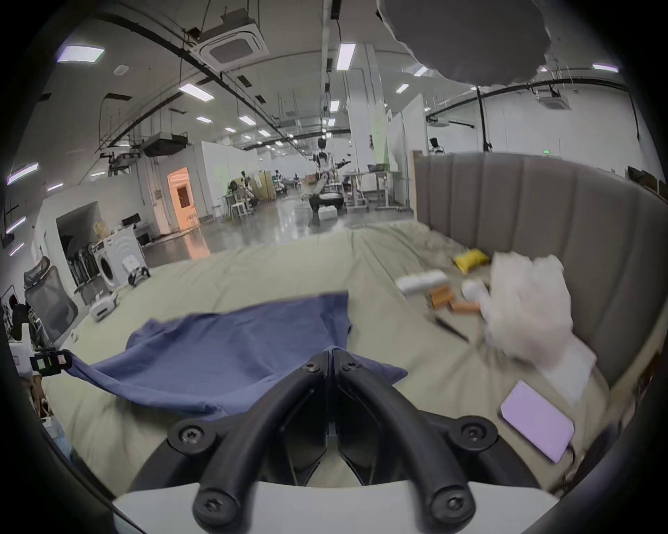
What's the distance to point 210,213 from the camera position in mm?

5935 mm

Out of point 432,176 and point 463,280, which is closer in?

point 463,280

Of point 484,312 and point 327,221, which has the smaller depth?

point 484,312

